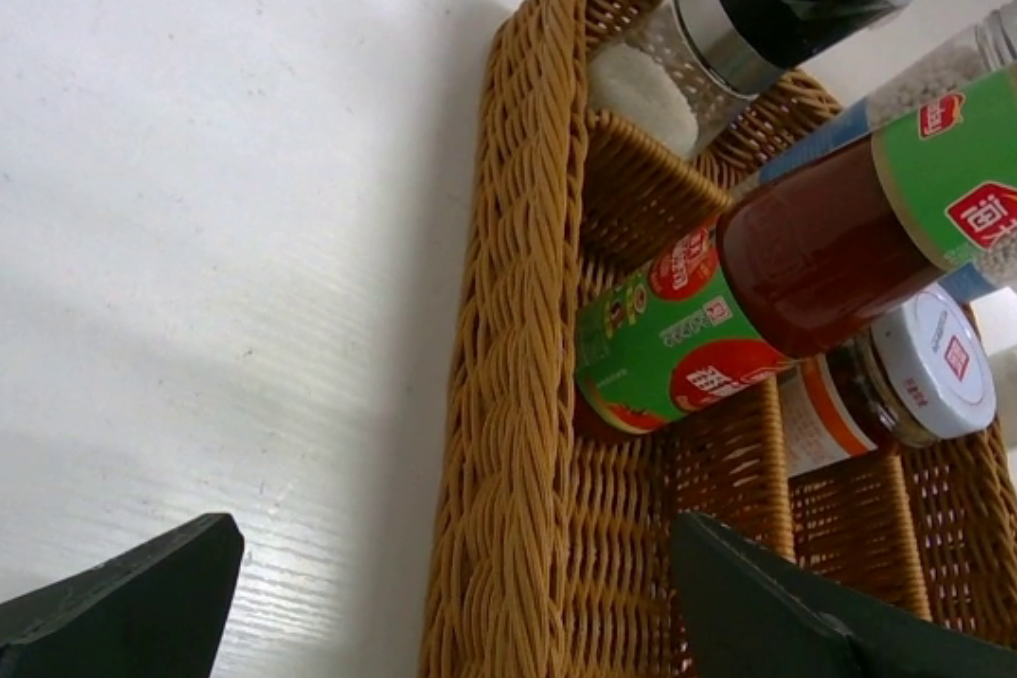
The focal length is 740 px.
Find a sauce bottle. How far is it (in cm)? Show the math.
Location: (773, 285)
Edges: (805, 167), (879, 314)
Span in pixels = sqrt((879 - 805)^2 + (314 - 167)^2) = 165 px
Actual span: about 4.5 cm
Distance = focal length * actual span / span in pixels = 740 * 4.5 / 165 = 20.2 cm
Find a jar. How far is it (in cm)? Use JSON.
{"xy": [911, 381], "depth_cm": 24.6}
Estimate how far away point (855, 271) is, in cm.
19.1
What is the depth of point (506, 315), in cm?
23.4
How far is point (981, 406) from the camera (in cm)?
26.0
